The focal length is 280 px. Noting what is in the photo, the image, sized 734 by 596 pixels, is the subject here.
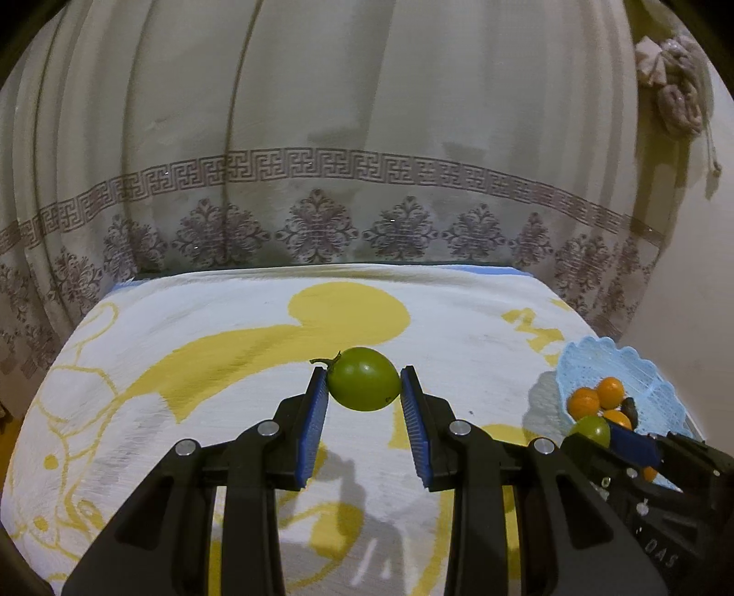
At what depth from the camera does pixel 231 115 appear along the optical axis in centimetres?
31.8

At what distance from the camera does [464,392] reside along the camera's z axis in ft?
0.864

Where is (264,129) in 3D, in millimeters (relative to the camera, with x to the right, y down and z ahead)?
(-145, -253, 338)

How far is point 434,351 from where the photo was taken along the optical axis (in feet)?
1.018

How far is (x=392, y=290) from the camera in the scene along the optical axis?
413 mm

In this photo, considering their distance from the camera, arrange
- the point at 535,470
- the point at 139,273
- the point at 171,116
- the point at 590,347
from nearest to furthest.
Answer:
the point at 535,470 → the point at 590,347 → the point at 171,116 → the point at 139,273

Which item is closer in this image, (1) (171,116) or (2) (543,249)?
(1) (171,116)

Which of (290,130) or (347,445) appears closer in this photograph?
(347,445)

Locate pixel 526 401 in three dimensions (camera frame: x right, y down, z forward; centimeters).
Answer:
(17.0, 10.4, 24.9)

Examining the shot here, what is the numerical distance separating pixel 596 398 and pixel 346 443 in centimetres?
25.5

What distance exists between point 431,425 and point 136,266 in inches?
22.96

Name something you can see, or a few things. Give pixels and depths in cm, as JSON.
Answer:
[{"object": "green tomato", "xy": [364, 378], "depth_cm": 11.1}, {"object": "towel-covered tabletop", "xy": [459, 321], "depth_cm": 35.5}]

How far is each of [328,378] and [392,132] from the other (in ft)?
1.337

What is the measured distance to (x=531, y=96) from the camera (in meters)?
0.363

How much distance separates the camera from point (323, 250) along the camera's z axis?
49.9cm

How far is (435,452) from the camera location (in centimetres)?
7.2

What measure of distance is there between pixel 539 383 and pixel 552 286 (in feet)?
1.235

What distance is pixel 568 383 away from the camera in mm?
239
